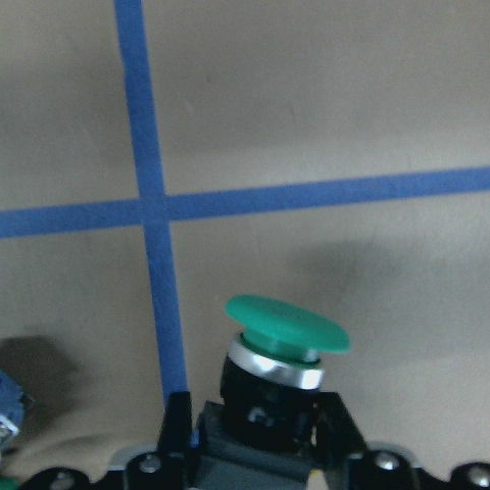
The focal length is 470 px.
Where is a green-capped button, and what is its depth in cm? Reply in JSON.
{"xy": [286, 332], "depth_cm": 13.8}
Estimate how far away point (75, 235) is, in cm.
17.8
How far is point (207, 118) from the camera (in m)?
0.180
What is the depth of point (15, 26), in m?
0.168
